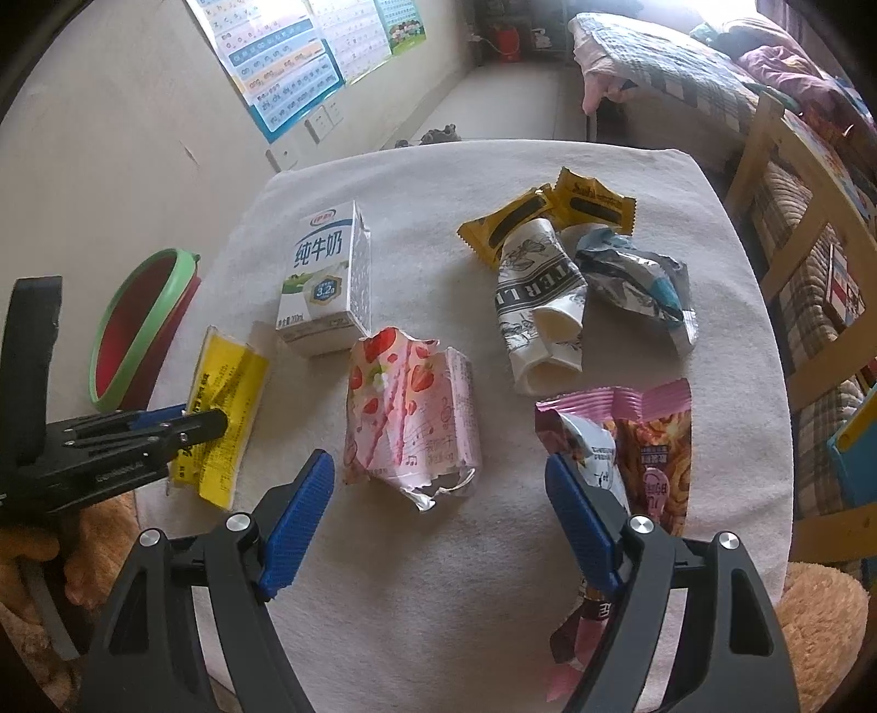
In a horizontally mirrored copy of this shot, the silver-blue wrapper at 639,279 sits on which side of the pink strawberry wrapper at 410,418, right or left?
=> left
With y measured upward from the image's bottom edge, which of the pink strawberry wrapper at 410,418 or the crushed paper cup comes first when sorting by y ascending?
=> the pink strawberry wrapper
If the image is revealed gradually from the bottom up, which of the crushed paper cup or the pink strawberry wrapper at 410,418 appears first?
=> the pink strawberry wrapper
